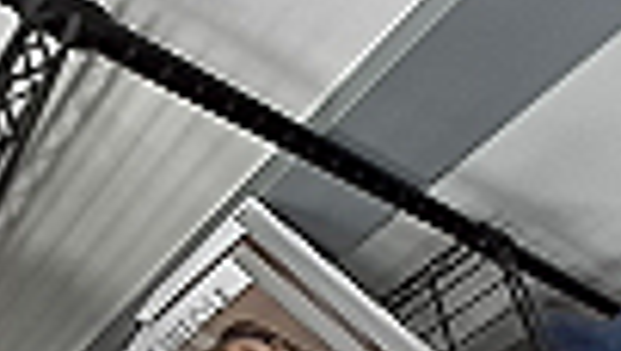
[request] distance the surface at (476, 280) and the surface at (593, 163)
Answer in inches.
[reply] 8.3 in
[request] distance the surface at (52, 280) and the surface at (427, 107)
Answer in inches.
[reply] 17.3 in
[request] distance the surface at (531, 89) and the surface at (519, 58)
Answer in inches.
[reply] 1.5 in
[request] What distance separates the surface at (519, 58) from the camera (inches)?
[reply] 17.5 in
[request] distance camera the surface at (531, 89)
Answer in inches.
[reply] 18.4 in
